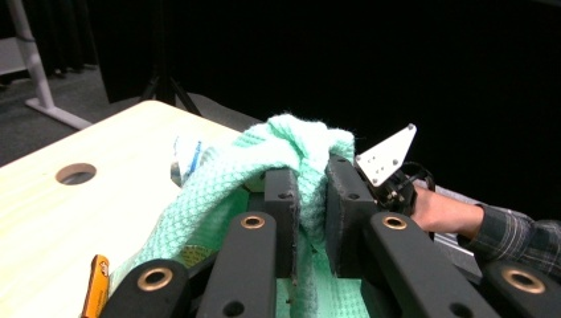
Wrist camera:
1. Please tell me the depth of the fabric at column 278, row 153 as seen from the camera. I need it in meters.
Approximately 0.099 m.
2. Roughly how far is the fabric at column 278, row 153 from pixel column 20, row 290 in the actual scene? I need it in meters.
Approximately 0.342 m.
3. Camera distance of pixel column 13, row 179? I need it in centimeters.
I'd estimate 38.9 cm.
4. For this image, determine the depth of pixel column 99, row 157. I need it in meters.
It's about 0.455 m away.
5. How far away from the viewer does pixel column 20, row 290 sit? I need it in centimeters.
About 28.3 cm from the camera.
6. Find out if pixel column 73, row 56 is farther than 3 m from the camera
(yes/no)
No.
